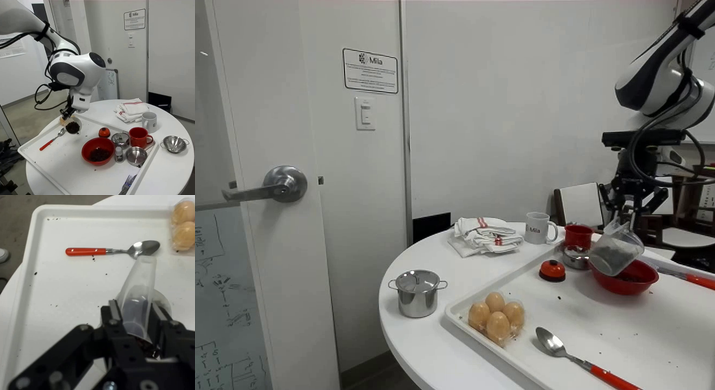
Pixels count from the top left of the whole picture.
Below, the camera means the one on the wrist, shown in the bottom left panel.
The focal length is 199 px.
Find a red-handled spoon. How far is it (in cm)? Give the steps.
Position in the image: (88, 252)
Opposite edges: (71, 256), (158, 248)
Size in the image = sqrt((158 - 71)^2 + (256 - 248)^2) = 87 px
Physical size ≈ 18.0 cm
Distance from the camera = focal length * physical size / size in the image = 199 * 18.0 / 87 = 41.2 cm
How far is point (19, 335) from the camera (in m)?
0.374
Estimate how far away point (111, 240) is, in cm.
43.1
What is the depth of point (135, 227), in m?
0.435
